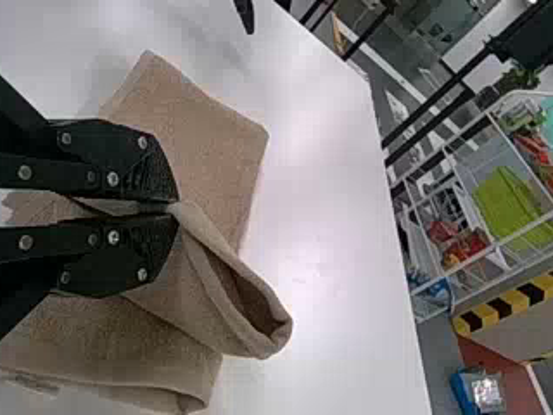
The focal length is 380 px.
1. What depth does the camera see the spot at (453, 21) at? Round it. Tell me briefly.
10.0 m, roughly.
2. Estimate depth: the spot at (514, 398). Round it. Tell me briefly.
2.2 m or so.
3. How far do you reckon the spot at (239, 25) is from the spot at (294, 325)? Round it. Tell me briefly.
roughly 0.6 m
